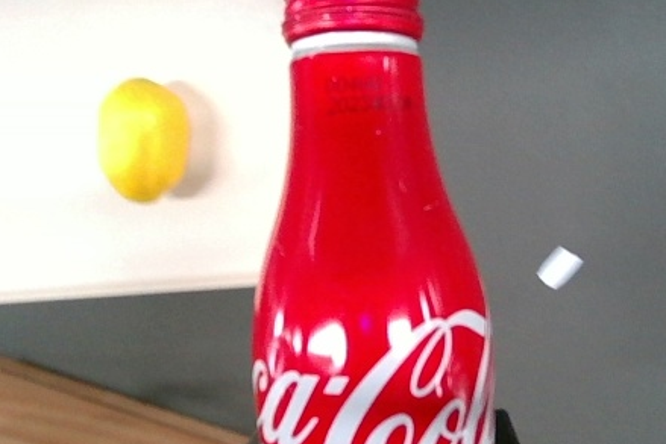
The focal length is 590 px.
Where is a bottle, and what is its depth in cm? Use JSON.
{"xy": [372, 353], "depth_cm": 10.2}
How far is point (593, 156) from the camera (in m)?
0.402
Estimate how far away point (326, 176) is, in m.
0.107
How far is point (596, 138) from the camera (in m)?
0.399
